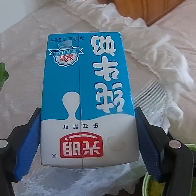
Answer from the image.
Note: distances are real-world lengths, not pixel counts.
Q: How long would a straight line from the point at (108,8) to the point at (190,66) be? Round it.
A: Around 0.45 m
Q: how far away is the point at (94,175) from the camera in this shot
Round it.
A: Around 0.38 m
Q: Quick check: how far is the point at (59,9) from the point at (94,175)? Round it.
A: Around 0.55 m
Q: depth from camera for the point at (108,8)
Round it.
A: Around 0.43 m
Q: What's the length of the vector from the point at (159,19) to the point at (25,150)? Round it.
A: Around 0.97 m
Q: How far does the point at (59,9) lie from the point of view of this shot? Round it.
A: Around 0.54 m
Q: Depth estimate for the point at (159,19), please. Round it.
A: Around 0.84 m
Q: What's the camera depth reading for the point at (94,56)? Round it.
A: Around 0.11 m
